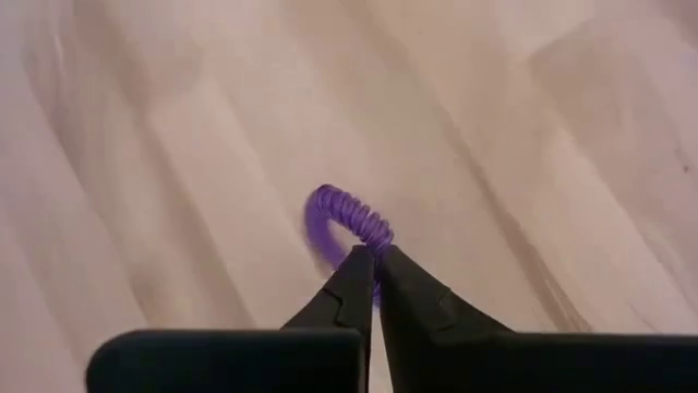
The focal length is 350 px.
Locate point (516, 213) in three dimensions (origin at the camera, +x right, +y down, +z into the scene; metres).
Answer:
(0.082, 0.007, 0.168)

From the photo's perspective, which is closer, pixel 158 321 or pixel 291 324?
pixel 291 324

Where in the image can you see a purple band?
[348,218]

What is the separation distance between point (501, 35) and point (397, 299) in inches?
6.09

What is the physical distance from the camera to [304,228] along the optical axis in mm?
176

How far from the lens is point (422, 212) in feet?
0.564

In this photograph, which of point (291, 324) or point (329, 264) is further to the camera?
point (329, 264)

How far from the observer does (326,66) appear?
0.179 metres

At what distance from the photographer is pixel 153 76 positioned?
18.7 cm

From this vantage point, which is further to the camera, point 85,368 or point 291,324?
point 291,324

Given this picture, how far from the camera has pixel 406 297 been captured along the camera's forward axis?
0.072 m

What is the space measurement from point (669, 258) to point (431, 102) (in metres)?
0.132

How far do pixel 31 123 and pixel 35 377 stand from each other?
13.5 centimetres

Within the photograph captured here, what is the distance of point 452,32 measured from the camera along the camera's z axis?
175mm

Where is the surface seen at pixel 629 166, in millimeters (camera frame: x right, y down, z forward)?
(134, -16, 165)

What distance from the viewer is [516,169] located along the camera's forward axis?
0.555ft

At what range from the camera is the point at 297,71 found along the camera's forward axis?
180 mm
